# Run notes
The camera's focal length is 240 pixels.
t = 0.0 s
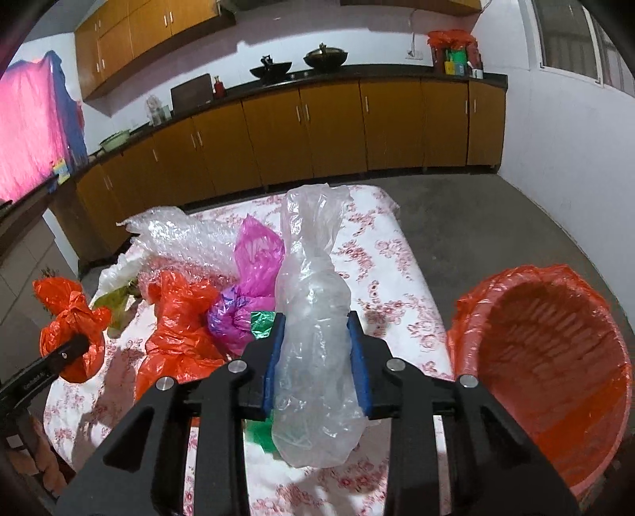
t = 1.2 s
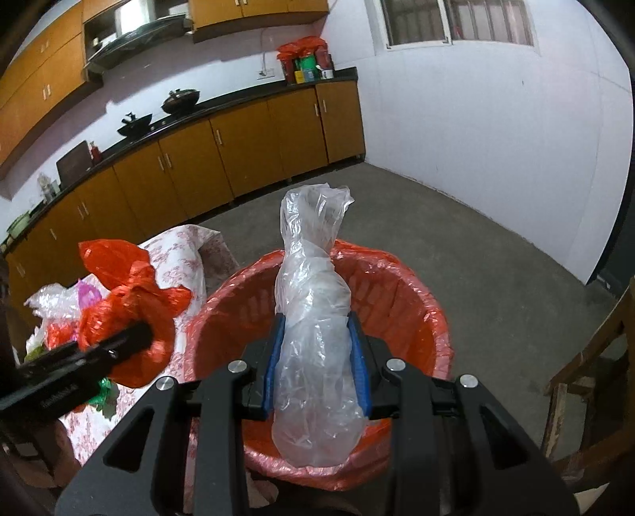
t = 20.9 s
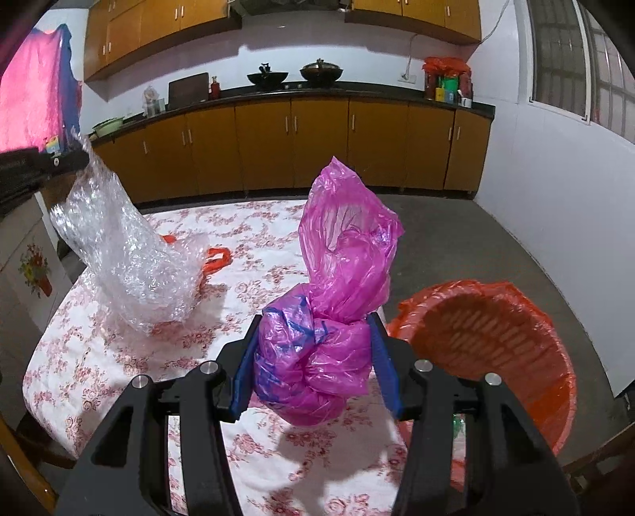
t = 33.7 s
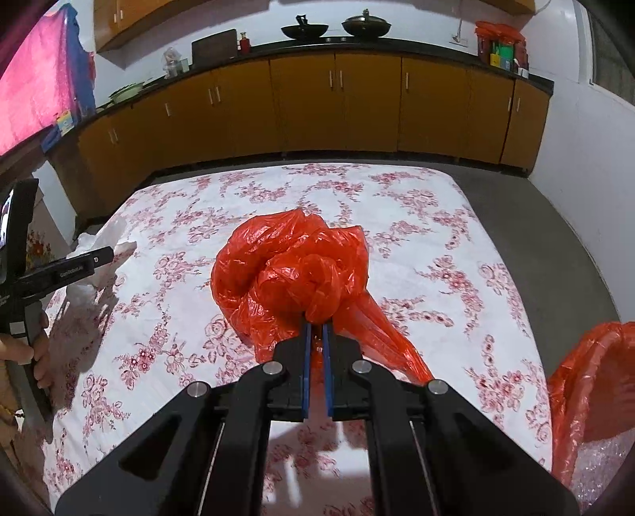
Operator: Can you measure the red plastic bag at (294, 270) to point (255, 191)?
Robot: approx. 21.4 centimeters
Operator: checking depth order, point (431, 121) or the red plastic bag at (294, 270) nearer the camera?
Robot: the red plastic bag at (294, 270)
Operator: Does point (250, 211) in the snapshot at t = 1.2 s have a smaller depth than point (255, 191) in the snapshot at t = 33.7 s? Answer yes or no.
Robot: no
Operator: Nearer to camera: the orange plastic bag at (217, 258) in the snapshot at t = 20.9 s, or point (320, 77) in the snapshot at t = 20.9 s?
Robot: the orange plastic bag at (217, 258) in the snapshot at t = 20.9 s
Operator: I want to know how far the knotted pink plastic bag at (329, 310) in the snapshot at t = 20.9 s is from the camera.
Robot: approx. 11.1 centimeters
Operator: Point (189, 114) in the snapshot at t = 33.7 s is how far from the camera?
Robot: approx. 127.9 centimeters
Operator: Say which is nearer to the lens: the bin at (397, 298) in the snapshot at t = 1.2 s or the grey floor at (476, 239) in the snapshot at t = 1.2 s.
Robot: the bin
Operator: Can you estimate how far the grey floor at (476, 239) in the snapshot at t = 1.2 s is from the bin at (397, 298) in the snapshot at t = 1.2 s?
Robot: approx. 101.9 centimeters
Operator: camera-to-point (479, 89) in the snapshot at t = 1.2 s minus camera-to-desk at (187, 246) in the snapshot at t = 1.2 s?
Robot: approx. 35.2 centimeters
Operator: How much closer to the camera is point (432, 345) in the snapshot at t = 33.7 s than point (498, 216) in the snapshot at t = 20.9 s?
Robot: 134.3 centimeters
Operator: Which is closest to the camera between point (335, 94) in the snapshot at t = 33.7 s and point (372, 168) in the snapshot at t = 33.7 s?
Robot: point (372, 168) in the snapshot at t = 33.7 s
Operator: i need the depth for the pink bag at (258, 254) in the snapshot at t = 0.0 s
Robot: approx. 24.6 centimeters
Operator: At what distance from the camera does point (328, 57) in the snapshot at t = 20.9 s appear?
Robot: approx. 153.5 centimeters
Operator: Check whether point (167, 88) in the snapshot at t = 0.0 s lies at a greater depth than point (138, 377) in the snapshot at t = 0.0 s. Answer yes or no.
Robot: yes
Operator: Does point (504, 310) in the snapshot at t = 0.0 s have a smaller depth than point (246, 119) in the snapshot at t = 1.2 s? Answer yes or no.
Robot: yes
